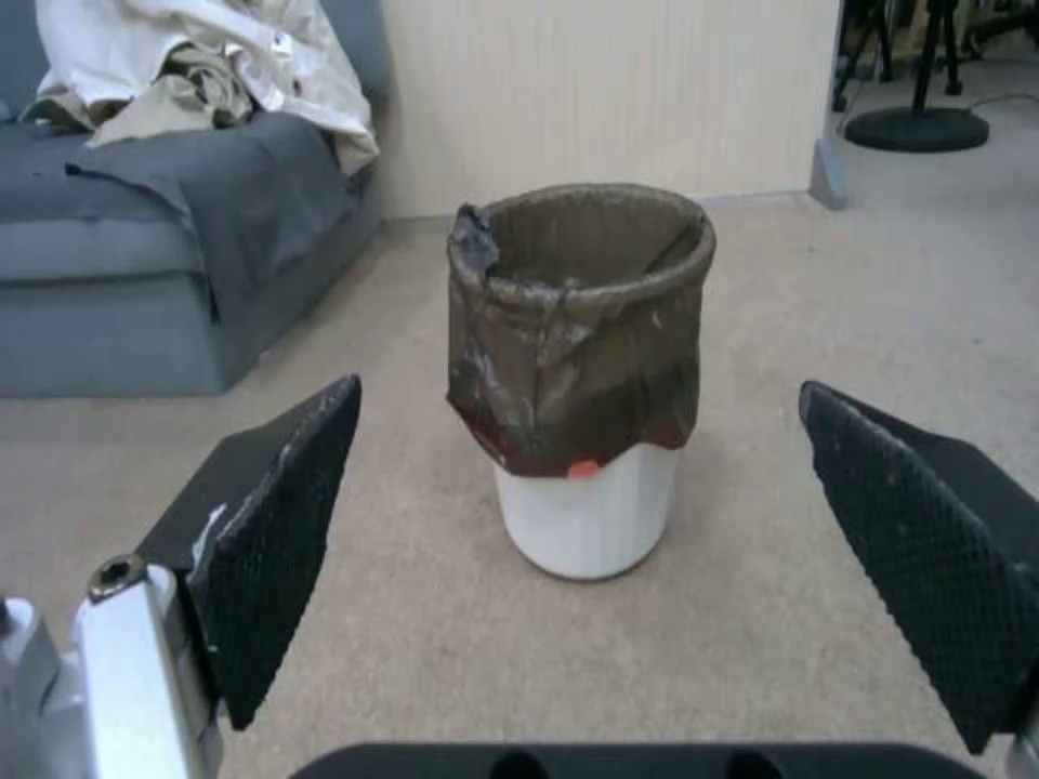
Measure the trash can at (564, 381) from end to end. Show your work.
Real size ≈ 23.3 cm
Endpoints: (449, 381), (698, 381)
Size in the image = 698 - 449 = 249 px
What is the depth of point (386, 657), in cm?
49.2
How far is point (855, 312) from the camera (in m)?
0.919
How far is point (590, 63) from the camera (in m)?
1.337
